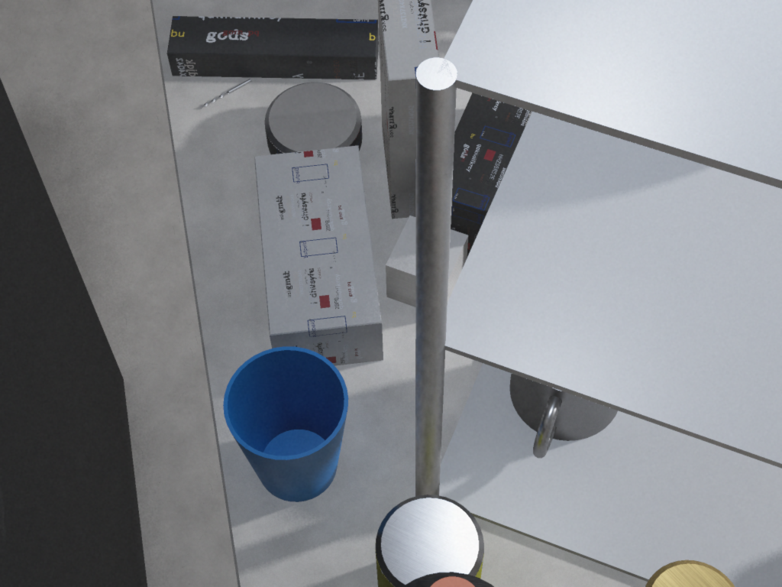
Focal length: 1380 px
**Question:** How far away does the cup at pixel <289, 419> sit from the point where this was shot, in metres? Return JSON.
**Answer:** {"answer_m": 1.078}

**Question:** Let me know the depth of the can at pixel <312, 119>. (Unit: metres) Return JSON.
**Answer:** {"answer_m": 1.205}

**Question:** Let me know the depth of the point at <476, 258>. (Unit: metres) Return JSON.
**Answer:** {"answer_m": 0.868}

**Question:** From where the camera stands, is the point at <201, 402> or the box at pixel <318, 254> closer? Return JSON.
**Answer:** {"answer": "box at pixel <318, 254>"}

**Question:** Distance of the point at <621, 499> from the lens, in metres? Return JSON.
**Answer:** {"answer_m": 1.056}

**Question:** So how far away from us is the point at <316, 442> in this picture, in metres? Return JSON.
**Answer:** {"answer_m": 1.085}

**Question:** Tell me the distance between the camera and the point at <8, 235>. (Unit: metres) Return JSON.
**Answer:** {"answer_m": 1.398}

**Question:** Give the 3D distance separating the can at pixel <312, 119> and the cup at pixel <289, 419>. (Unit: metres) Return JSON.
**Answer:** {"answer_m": 0.281}

